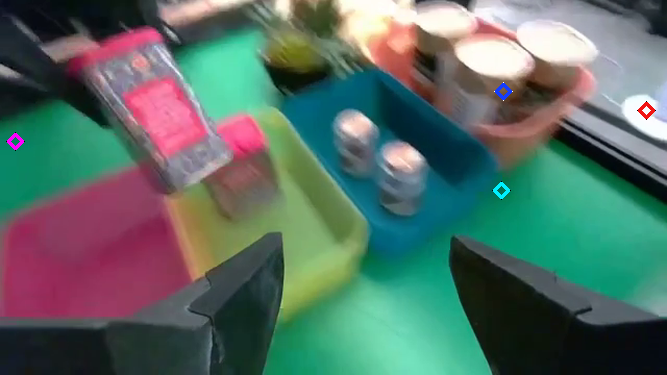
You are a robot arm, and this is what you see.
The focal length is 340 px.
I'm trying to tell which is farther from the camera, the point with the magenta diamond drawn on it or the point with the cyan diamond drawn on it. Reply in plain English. That's the point with the magenta diamond drawn on it.
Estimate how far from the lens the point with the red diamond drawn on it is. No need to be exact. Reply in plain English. Somewhere near 1.62 meters.
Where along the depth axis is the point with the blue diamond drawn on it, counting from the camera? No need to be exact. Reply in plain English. It's 0.29 meters away.
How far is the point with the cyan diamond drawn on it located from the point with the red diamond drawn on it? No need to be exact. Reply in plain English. About 1.87 meters apart.
